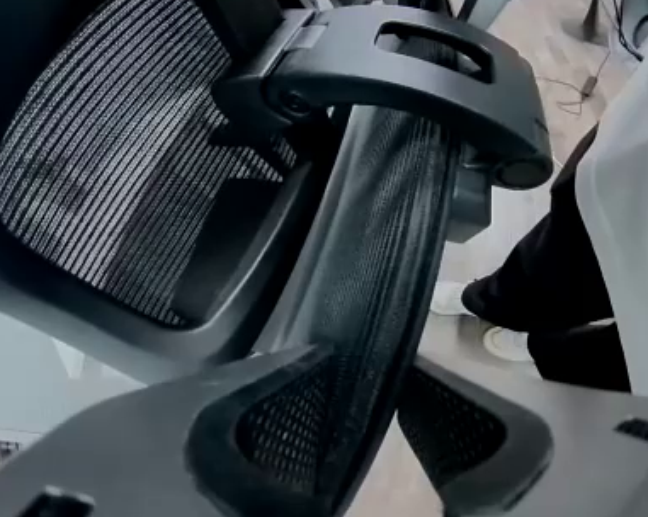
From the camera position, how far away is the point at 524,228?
0.724m

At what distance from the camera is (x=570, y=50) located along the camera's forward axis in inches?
30.32

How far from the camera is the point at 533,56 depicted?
0.874 metres

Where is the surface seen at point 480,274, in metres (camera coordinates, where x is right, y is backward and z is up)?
(0.516, -0.758, -0.064)

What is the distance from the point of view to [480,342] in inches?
27.67

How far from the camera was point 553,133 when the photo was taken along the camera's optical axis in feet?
2.426

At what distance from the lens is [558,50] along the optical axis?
0.806 meters

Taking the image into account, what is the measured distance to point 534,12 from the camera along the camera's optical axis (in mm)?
952

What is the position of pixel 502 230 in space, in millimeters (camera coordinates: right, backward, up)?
(623, -763, 88)

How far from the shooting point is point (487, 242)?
0.778 meters

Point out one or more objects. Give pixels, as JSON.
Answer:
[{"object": "mesh backrest", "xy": [392, 242]}]

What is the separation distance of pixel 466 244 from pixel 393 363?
2.841 feet
